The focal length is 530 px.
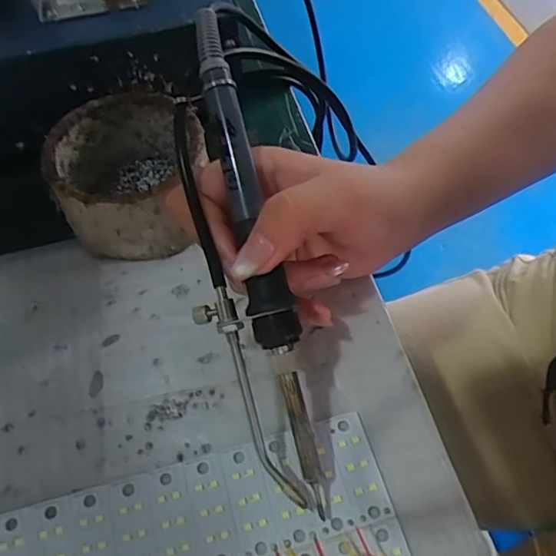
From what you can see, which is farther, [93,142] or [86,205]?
[93,142]

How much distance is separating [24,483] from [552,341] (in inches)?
14.04

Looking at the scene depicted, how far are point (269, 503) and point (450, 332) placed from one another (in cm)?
24.5

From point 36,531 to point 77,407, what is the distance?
53 mm

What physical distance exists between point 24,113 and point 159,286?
135 mm

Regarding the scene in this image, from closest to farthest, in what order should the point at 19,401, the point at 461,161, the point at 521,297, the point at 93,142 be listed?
1. the point at 19,401
2. the point at 461,161
3. the point at 93,142
4. the point at 521,297

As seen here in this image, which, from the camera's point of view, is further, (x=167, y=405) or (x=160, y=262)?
(x=160, y=262)

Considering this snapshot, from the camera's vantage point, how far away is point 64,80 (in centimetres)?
29.9

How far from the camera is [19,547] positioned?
214 millimetres

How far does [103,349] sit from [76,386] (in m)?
0.021

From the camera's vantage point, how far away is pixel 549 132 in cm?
30.6

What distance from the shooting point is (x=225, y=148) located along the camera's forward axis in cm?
21.8

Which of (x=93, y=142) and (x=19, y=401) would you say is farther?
(x=93, y=142)

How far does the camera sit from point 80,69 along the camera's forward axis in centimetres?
29.6

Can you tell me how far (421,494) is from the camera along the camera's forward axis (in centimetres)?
22.4

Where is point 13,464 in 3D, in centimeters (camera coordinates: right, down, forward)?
(-11.6, 8.1, 23.3)

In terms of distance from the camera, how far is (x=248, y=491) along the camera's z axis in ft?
0.736

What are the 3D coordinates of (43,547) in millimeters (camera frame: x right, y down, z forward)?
(-94, 108, 214)

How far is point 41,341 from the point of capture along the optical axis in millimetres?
265

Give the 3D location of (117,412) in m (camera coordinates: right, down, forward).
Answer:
(-0.074, 0.062, 0.245)

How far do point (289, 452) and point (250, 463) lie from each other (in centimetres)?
1.8

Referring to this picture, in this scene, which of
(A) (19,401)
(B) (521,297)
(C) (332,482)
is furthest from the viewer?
(B) (521,297)

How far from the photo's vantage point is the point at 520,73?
1.036 ft
